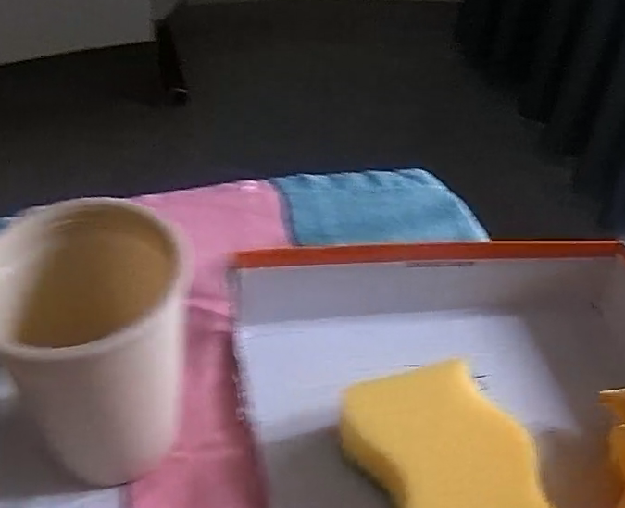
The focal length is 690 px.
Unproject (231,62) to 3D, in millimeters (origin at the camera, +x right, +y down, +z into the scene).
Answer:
(-167, -403, 1400)

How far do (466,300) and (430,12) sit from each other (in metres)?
1.389

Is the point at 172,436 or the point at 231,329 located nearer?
the point at 172,436

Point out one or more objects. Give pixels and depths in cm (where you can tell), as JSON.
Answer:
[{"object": "orange-edged white box", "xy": [531, 339], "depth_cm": 36.3}, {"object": "yellow sponge", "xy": [456, 477], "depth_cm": 25.8}, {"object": "cream cup", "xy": [84, 348]}]

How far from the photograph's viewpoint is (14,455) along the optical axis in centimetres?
29.0

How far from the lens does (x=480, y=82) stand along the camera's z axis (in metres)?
1.428

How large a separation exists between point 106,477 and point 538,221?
94.4 cm

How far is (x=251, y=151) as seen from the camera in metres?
1.179

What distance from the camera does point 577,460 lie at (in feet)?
0.993

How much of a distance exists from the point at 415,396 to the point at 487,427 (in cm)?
3.4

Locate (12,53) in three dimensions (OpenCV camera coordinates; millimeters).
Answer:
(-492, -352, 1043)

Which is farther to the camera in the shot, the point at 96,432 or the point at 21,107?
the point at 21,107

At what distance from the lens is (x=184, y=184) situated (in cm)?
110.5

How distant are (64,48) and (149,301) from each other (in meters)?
0.945

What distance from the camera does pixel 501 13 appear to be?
138.4 cm

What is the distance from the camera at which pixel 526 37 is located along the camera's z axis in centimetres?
131.0

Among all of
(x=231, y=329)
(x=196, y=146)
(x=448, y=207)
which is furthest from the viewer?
(x=196, y=146)

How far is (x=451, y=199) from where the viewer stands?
464mm
